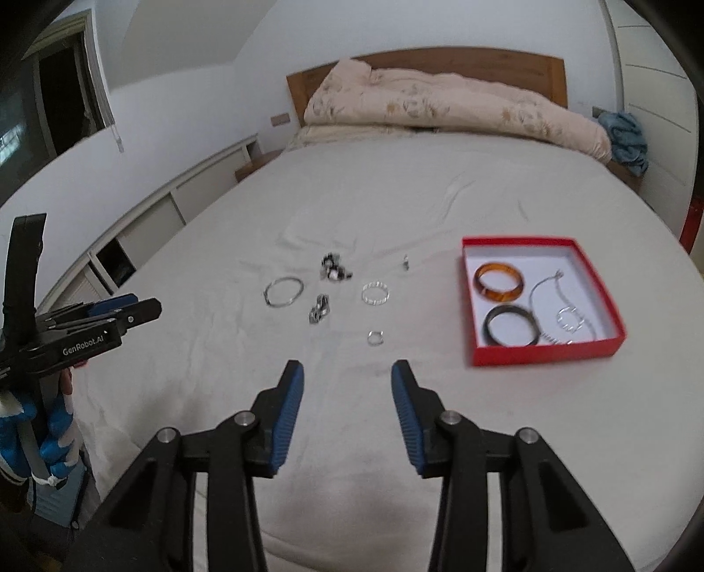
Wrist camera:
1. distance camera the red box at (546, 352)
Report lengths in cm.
22.4 centimetres
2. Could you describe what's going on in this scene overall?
Several pieces of jewellery are laid out on a bed covered with a pale sheet, next to a shallow open box holding more jewellery. Dark gripper jaws reach in from the bottom, and a second handheld gripper is visible on the left. At the back there are a wooden headboard and a folded floral quilt.
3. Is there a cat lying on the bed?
No, there is no cat on the bed.
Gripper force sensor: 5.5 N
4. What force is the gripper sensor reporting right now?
The gripper force sensor is reporting 5.5 N.
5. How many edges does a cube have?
A cube has 12 edges.
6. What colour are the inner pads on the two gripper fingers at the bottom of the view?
Blue
